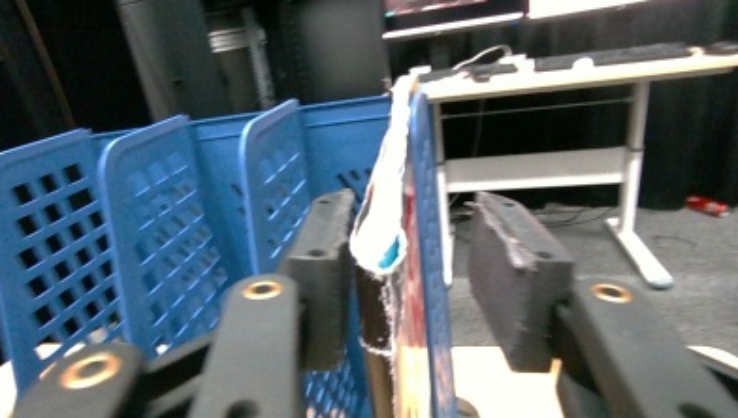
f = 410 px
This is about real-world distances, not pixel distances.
how far away is point column 204, row 194 from point column 334, row 353
=> Approximately 0.254 metres.
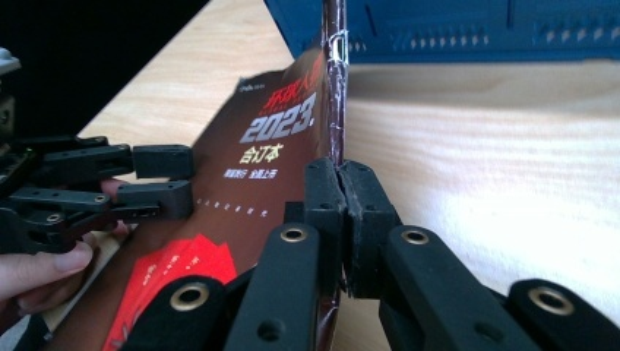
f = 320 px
how far away is point column 160, row 192 from the cover at column 256, row 163
=> Approximately 0.060 metres.
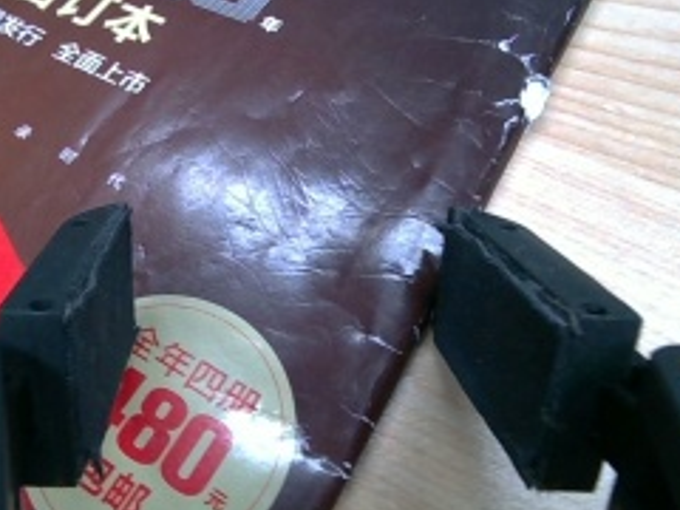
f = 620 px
how far away is the cover at column 245, row 148 from the round cream sticker at column 188, row 437
=> Approximately 0.058 metres.
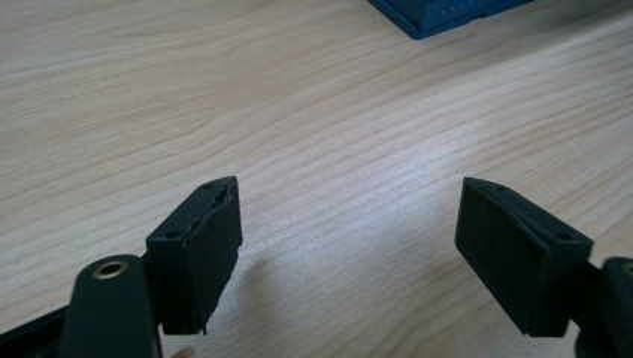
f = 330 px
how far away is point column 8, row 237 from the blue rack at column 441, row 15
=> Approximately 0.221 metres.
